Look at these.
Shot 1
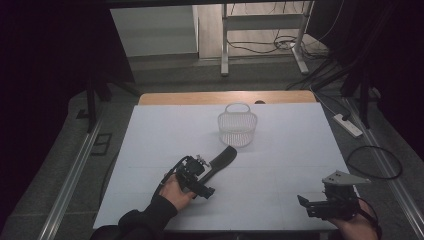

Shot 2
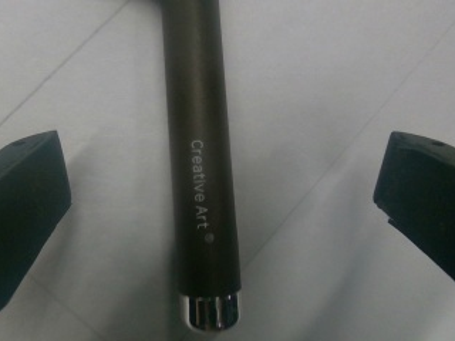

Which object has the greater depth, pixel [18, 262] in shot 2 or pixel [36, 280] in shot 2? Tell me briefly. Pixel [36, 280] in shot 2 is further away.
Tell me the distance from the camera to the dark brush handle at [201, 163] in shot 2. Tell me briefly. Its depth is about 3.5 inches.
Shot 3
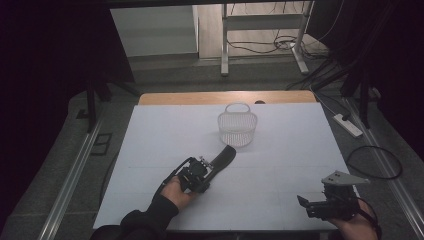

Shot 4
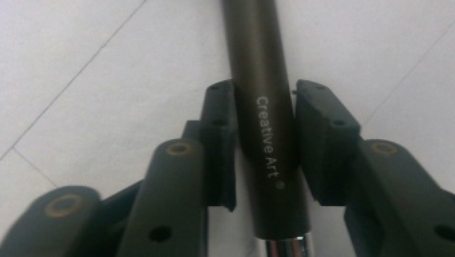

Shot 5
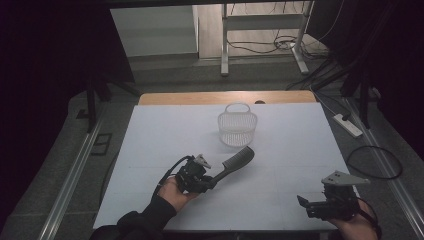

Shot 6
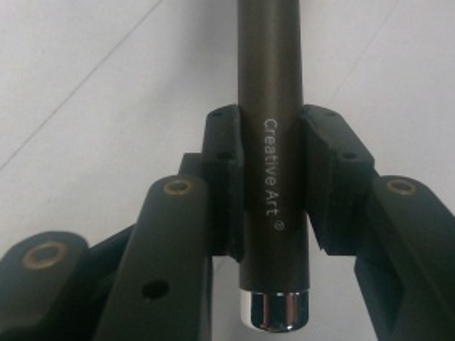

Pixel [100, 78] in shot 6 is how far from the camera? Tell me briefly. Approximately 6.0 inches.
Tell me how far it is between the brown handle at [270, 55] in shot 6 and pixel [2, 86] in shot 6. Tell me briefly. About 4.6 inches, straight-line.
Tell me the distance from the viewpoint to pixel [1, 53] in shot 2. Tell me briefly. 3.8 inches.
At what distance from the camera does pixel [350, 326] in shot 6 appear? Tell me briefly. The camera is 5.7 inches from pixel [350, 326] in shot 6.
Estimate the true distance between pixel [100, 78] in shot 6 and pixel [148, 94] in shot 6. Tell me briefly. Straight line: 0.8 inches.
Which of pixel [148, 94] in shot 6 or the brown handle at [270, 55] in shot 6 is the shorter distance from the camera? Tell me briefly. The brown handle at [270, 55] in shot 6 sits closer.
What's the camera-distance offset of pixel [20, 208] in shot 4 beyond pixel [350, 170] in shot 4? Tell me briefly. Close to 1.5 inches.
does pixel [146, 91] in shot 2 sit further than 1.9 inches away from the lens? Yes
